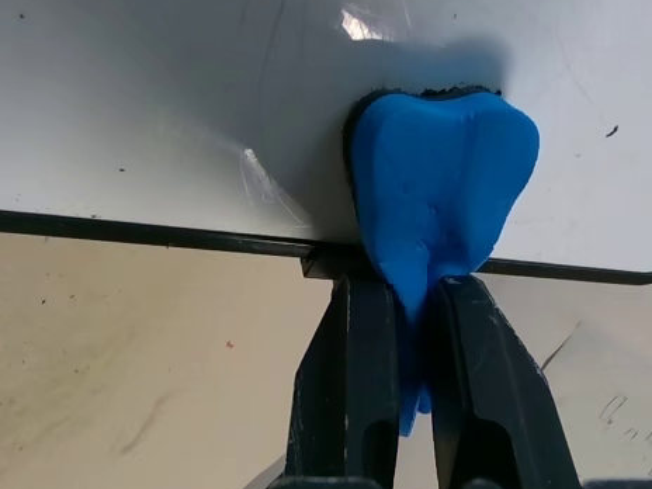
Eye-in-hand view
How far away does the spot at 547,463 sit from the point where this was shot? roughly 73 millimeters
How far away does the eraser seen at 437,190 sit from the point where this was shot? roughly 102 millimeters
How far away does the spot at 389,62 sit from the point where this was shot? roughly 106 millimeters
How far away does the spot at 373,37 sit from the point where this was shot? roughly 102 millimeters
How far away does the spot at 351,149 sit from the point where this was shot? roughly 106 millimeters
